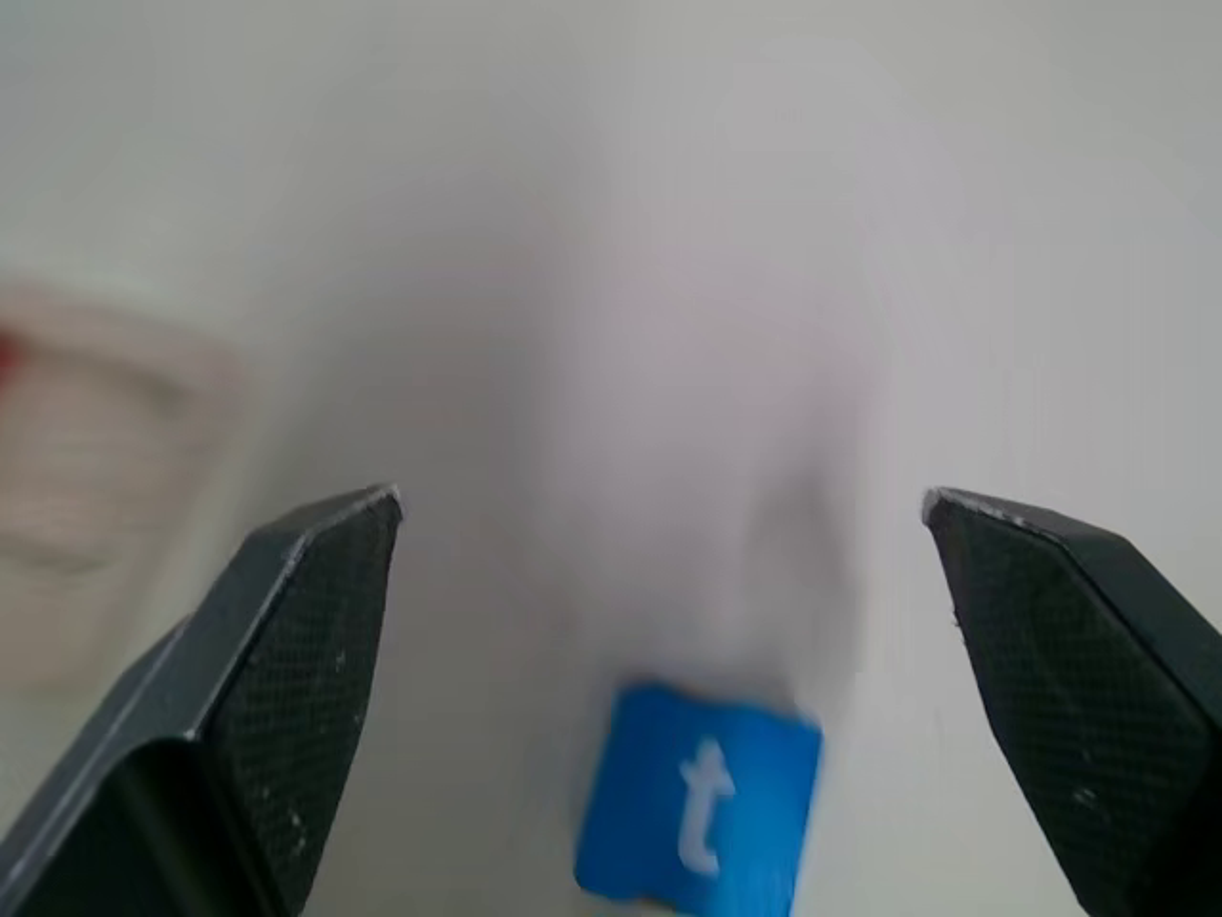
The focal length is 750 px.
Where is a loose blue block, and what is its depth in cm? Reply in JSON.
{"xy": [701, 795], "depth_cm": 10.5}
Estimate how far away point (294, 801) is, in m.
0.065
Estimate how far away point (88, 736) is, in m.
0.056
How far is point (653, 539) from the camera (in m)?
0.120
